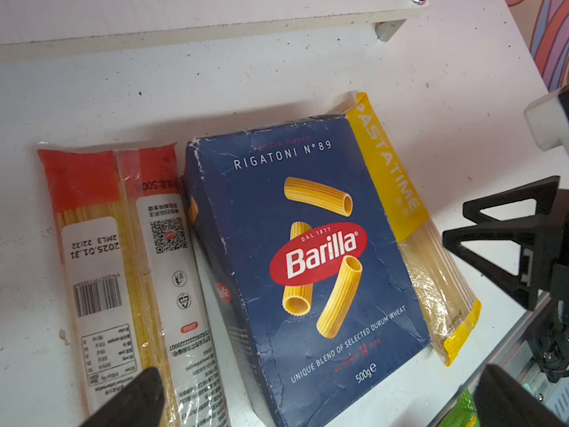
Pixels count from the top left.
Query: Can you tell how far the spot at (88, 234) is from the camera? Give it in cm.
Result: 23.2
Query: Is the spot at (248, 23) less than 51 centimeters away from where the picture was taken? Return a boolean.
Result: true
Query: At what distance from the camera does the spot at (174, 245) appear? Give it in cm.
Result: 24.6
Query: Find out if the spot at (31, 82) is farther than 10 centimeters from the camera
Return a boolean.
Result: true
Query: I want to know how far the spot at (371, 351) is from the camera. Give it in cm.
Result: 23.4
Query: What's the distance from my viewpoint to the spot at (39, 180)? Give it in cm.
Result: 25.1
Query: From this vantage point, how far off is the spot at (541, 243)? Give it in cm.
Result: 19.6
